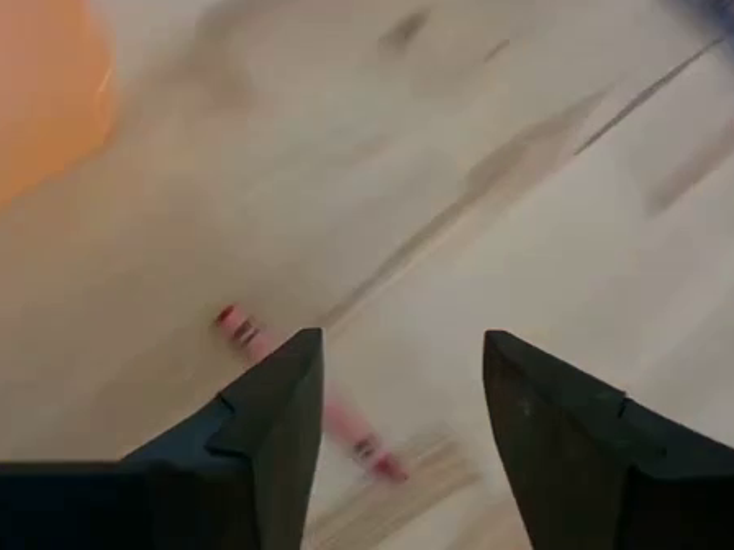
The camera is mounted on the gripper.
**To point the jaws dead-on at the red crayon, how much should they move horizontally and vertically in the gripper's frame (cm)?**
left by 1.4 and down by 7.1

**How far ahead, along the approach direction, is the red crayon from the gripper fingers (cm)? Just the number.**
6.9

